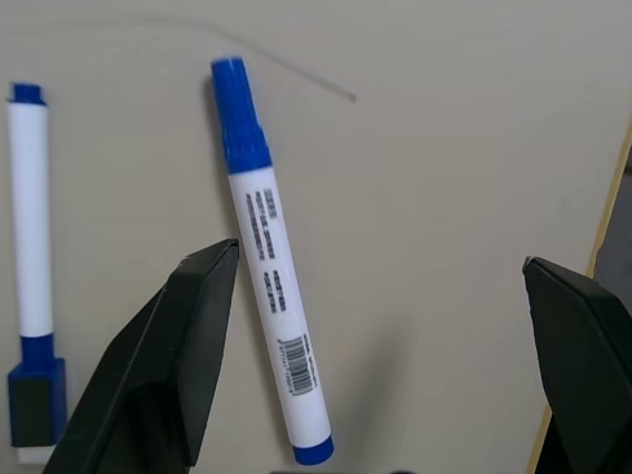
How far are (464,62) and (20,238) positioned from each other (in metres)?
0.160

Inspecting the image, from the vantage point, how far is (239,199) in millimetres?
161

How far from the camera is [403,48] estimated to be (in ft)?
0.580

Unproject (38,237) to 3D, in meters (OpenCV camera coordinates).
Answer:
(-0.087, 0.000, 0.160)

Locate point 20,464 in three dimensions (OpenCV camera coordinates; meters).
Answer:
(-0.103, 0.079, 0.178)

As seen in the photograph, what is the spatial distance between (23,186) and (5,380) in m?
0.067

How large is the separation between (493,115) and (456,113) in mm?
15

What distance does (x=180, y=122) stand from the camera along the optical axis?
168 millimetres

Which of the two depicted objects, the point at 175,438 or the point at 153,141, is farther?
the point at 153,141

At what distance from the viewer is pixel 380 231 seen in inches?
7.35

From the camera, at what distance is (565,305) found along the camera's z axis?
10.0 cm

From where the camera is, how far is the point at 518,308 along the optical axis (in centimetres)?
20.3

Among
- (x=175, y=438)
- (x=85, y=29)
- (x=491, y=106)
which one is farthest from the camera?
(x=491, y=106)

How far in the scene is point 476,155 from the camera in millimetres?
188

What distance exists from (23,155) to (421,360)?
155 millimetres

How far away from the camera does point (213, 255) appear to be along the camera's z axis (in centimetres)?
11.2

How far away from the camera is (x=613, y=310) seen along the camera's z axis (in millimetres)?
93

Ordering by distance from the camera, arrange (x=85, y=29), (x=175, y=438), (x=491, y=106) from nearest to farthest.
(x=175, y=438)
(x=85, y=29)
(x=491, y=106)

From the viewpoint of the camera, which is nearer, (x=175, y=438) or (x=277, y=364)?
(x=175, y=438)

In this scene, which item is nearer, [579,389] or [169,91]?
[579,389]

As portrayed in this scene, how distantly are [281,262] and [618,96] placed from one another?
148 mm

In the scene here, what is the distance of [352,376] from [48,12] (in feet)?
0.523

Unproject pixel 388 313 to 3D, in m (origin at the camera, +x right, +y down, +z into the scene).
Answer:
(0.027, 0.029, 0.193)
